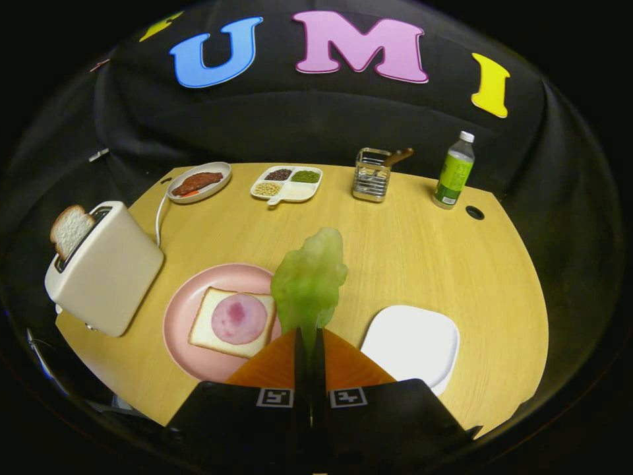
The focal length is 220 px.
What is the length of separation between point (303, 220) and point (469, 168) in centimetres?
38.9

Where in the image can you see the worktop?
(412,250)

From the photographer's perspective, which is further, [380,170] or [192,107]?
[192,107]

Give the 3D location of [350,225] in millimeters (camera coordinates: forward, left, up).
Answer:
(418, -66, 26)

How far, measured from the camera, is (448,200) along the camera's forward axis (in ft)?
1.428

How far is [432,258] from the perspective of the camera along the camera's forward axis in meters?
0.349

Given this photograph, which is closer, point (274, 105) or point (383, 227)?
point (383, 227)

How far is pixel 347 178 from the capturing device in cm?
56.6

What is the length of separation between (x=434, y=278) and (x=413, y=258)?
0.182 ft

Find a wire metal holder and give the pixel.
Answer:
[372, 174]

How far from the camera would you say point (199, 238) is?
40.4cm

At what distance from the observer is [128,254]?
253mm

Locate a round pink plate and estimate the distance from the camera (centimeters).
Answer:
(181, 323), 24.9 centimeters

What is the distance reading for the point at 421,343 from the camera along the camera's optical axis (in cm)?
23.2

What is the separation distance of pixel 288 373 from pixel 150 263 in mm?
367

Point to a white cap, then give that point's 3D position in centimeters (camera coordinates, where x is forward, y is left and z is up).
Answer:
(467,137), at (31.8, -31.0, 24.1)

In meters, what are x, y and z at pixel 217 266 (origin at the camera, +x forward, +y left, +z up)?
(0.312, 0.154, -0.050)

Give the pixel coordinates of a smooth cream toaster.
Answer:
[109, 274]

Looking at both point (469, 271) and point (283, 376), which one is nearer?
point (283, 376)

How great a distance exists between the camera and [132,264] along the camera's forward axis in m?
0.264

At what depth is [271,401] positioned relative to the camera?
0.183 ft

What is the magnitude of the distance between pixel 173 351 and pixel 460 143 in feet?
2.152
